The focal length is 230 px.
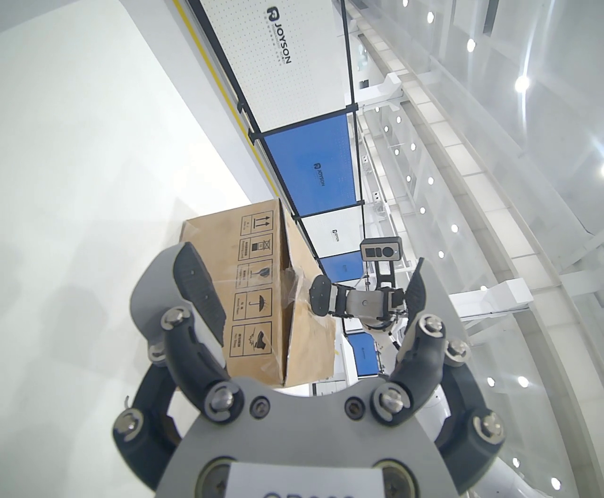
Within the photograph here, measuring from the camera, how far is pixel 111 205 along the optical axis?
244 mm

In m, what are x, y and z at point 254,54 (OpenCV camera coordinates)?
(-0.451, -1.637, 1.814)

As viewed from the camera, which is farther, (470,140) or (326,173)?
(470,140)

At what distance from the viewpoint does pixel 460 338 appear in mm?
79

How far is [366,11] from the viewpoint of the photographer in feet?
22.75

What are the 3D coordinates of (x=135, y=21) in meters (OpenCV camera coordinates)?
(-0.903, -1.194, 1.054)

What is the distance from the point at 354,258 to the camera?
14.844 feet

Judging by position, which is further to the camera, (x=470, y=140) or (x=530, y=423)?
(x=470, y=140)

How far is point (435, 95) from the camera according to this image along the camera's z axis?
5761mm

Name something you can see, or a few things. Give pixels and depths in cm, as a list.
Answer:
- box (255, 293): 26.5 cm

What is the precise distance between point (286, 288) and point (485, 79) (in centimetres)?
655.5

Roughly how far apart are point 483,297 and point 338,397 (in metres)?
5.65

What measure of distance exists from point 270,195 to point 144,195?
8.250ft

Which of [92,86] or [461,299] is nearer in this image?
[92,86]

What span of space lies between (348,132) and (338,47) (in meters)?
0.80

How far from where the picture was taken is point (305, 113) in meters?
2.27

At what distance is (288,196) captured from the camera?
3.24 metres

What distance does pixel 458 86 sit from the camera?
502.1 cm
